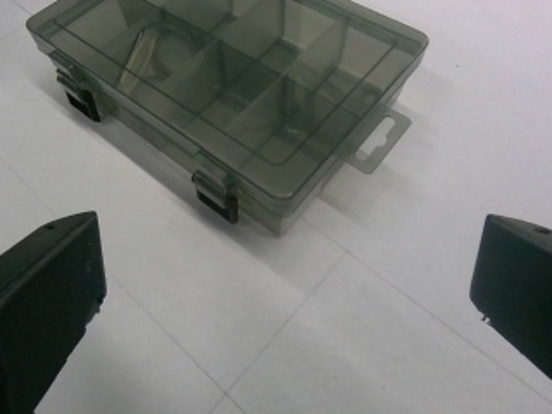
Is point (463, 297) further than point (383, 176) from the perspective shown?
No

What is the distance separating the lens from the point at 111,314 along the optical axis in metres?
0.185

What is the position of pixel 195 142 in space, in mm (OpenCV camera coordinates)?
(-38, -31, 175)

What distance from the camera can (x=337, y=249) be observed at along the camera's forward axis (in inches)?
7.97

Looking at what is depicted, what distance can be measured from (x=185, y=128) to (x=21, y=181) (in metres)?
0.122

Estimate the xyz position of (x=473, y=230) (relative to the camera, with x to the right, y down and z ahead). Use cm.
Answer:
(10.6, 1.3, 20.8)

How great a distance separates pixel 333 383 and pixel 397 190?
0.361 ft

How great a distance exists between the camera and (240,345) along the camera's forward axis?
18.0 cm

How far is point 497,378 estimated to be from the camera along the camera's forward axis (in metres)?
0.175

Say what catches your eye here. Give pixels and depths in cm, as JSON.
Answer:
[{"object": "box", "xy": [232, 95], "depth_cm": 24.5}]

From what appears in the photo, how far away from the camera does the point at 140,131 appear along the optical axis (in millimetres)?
226

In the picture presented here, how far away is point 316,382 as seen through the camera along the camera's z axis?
0.173 metres

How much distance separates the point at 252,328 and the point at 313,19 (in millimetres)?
195

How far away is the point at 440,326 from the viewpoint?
18.5 centimetres

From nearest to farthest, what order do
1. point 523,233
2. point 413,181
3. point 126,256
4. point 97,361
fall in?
1. point 523,233
2. point 97,361
3. point 126,256
4. point 413,181

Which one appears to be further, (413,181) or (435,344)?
(413,181)

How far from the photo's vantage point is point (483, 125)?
241mm

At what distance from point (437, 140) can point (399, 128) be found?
0.054 meters
